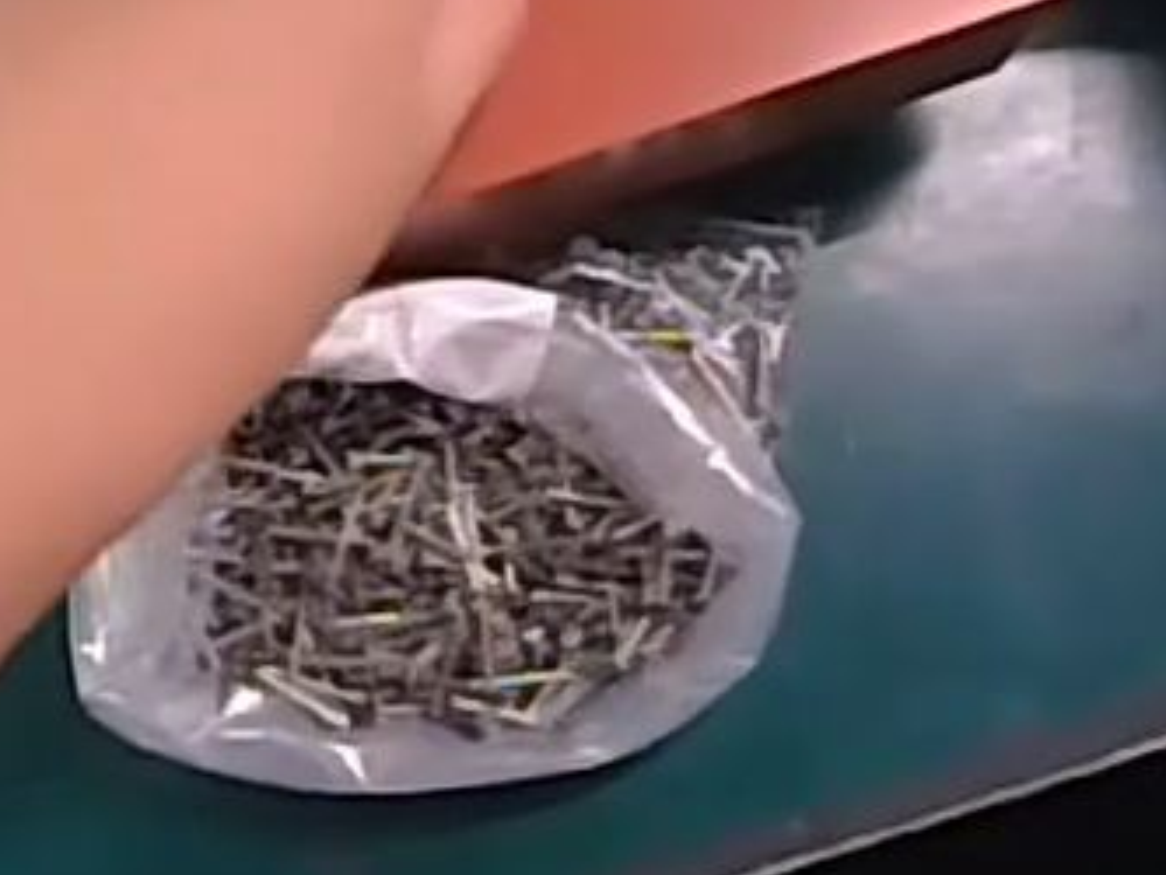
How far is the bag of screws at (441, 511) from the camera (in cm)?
37.7
